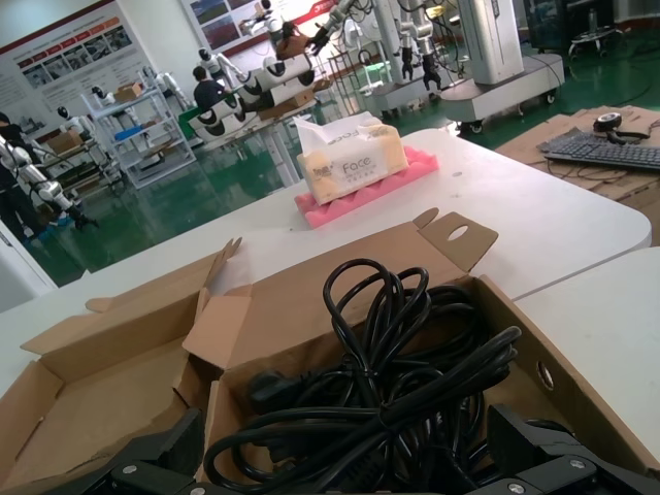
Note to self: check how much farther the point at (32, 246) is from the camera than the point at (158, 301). 459.1 cm
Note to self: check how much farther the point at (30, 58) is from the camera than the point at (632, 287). 531.9 cm
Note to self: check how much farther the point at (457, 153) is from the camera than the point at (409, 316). 38.6 cm
